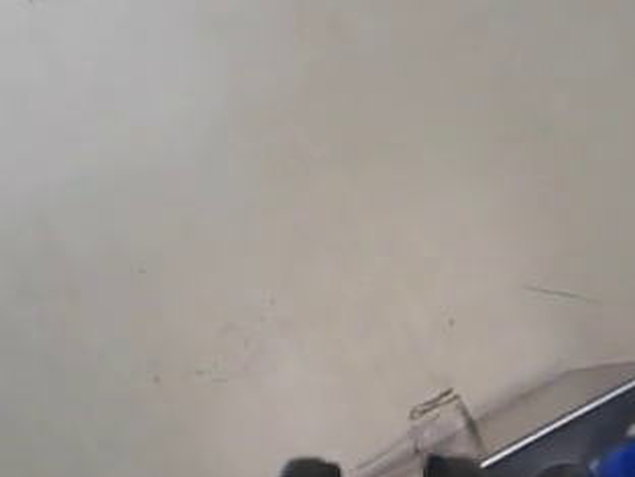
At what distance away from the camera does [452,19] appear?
1.073 ft

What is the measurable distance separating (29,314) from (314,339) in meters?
0.083

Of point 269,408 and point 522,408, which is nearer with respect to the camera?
point 522,408

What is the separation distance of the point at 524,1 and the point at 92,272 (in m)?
0.163

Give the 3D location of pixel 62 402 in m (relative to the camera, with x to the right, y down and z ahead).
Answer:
(-0.073, 0.047, 0.294)

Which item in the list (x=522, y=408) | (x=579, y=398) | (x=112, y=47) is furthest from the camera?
(x=112, y=47)

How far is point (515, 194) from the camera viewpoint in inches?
12.43

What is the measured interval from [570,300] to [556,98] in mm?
66

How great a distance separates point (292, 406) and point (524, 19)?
14.7 centimetres

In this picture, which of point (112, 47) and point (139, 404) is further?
point (112, 47)

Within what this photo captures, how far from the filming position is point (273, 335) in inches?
11.87

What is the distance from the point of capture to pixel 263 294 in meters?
0.304

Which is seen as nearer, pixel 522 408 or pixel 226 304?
pixel 522 408

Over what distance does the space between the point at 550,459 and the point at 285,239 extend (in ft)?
0.395

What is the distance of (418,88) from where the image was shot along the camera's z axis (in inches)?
12.65

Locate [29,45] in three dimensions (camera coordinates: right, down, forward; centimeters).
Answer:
(-8.7, -5.8, 31.6)

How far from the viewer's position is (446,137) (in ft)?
1.045

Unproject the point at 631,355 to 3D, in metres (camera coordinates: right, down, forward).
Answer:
(0.098, 0.037, 0.307)

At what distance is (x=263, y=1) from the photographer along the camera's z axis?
32.4cm

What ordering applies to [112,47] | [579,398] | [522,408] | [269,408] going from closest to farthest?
1. [579,398]
2. [522,408]
3. [269,408]
4. [112,47]

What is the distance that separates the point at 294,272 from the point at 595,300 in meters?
0.095

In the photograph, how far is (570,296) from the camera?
0.310 metres

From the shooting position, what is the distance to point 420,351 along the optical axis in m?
0.303
